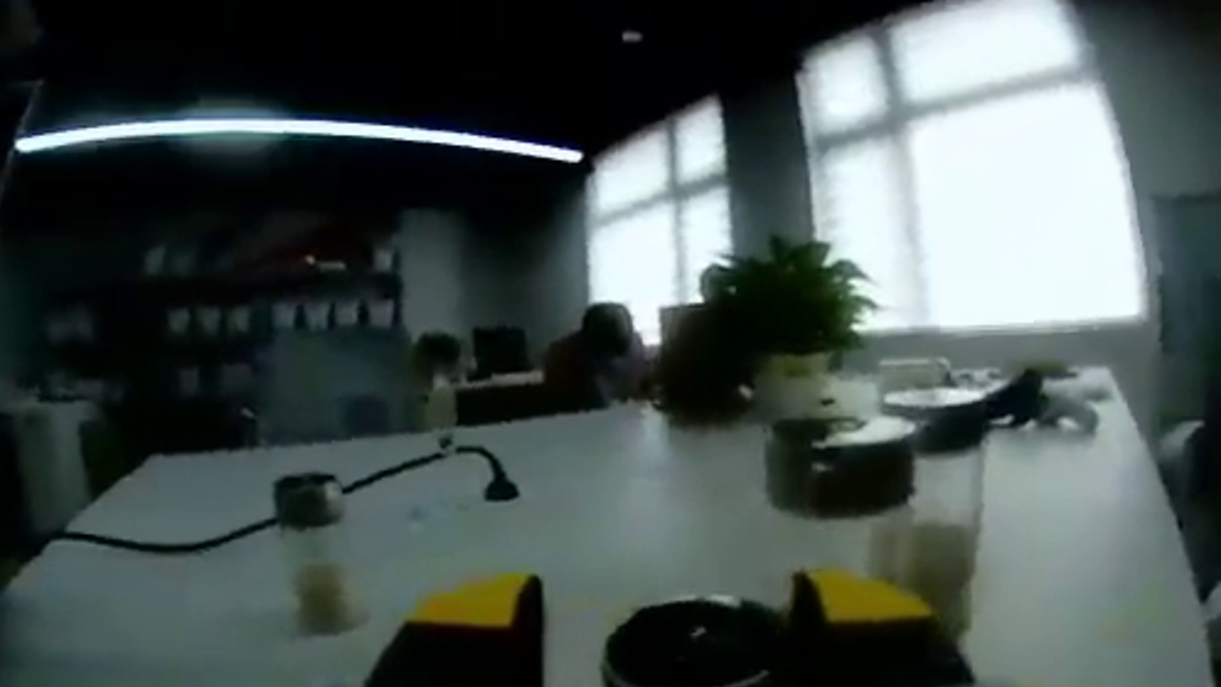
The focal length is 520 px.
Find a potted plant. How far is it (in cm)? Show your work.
Position in the image: (791, 301)
Endpoints: (744, 349), (861, 290)
Apparent size = √((861 − 744)² + (349 − 290)²) = 131 px
Physical size ≈ 27.7 cm
Distance from the camera = focal length × physical size / apparent size = 520 × 27.7 / 131 = 110.0 cm
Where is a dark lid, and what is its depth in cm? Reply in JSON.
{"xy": [710, 646], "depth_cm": 10.2}
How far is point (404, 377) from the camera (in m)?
1.325
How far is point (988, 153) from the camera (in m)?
2.023
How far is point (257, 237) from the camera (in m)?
3.744
